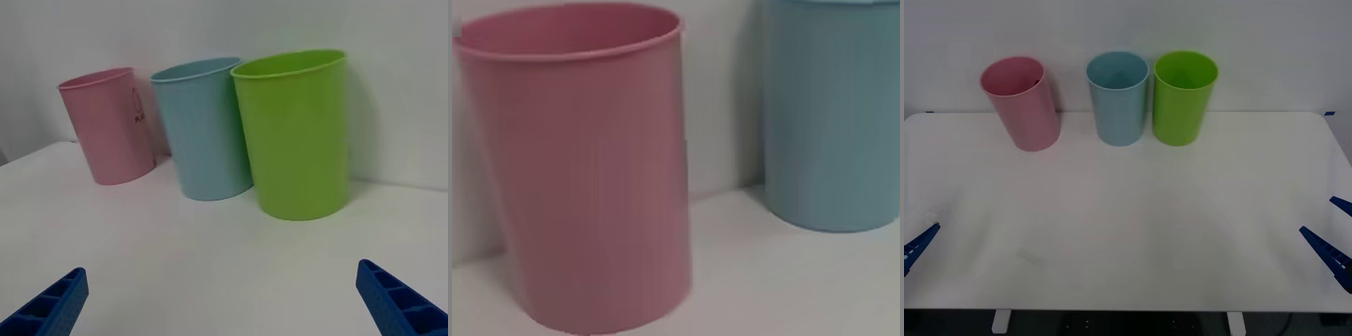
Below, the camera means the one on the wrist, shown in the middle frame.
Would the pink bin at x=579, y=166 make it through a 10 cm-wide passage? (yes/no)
No

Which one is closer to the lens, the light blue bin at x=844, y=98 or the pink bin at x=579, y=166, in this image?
pink bin

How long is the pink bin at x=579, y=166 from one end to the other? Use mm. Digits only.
267

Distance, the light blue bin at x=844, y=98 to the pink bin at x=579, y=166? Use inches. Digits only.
9.8

